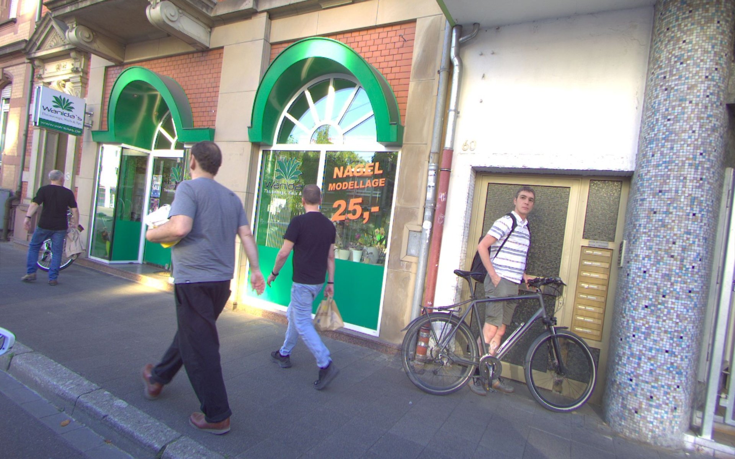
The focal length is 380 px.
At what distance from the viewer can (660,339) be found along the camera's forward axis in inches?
119

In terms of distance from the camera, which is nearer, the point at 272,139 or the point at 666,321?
the point at 666,321

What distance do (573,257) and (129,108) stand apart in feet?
25.3

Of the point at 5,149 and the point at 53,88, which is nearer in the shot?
the point at 53,88

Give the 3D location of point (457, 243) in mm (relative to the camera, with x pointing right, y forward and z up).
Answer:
(995, 4241, -38)

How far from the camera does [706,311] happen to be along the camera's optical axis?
3.15 metres

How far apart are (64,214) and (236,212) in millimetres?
5016

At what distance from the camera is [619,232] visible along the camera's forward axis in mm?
3742

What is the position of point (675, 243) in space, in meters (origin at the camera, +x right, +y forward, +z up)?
(2.42, 2.98, -0.03)

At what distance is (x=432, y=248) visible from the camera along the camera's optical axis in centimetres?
433

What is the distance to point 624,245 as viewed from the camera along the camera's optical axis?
3.62 metres

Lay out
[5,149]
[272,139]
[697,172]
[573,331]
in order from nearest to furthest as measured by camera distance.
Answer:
1. [697,172]
2. [573,331]
3. [272,139]
4. [5,149]

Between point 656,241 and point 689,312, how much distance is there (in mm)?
570

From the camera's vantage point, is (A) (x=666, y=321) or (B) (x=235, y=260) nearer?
(B) (x=235, y=260)

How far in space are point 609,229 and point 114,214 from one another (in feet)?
26.6

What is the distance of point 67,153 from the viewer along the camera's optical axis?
26.9 ft

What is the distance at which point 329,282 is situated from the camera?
11.8ft

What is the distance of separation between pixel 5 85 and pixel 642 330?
15380mm

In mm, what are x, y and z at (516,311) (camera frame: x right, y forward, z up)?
(1527, 3902, -718)

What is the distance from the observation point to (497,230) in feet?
12.1

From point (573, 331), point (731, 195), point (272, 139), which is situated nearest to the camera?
point (731, 195)

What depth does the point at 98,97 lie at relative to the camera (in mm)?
7600

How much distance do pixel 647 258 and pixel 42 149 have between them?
11836 millimetres
